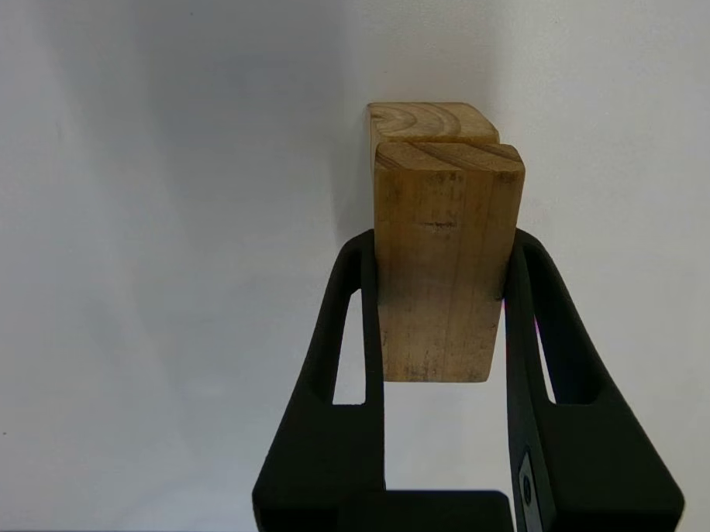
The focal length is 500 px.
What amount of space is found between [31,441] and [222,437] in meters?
0.09

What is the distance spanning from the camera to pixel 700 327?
0.24m

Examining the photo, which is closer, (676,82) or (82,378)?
(676,82)

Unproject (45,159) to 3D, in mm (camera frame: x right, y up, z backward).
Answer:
(-109, 38, -184)

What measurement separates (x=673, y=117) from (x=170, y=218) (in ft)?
0.66

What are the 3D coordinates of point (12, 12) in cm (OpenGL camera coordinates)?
(-10.6, 7.8, -16.2)

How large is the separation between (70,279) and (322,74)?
12.9 cm

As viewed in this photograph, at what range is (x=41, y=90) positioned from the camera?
17.3 centimetres

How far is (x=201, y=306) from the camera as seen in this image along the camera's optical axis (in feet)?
0.72

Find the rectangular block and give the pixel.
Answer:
(439, 266)

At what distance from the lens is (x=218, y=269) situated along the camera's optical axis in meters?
0.21

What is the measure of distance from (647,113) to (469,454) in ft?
0.64

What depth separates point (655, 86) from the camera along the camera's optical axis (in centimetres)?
18.0

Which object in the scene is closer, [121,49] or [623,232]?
[121,49]

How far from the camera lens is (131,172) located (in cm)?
18.8

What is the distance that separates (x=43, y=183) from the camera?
188mm

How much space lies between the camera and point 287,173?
0.635 feet

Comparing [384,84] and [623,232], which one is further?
[623,232]
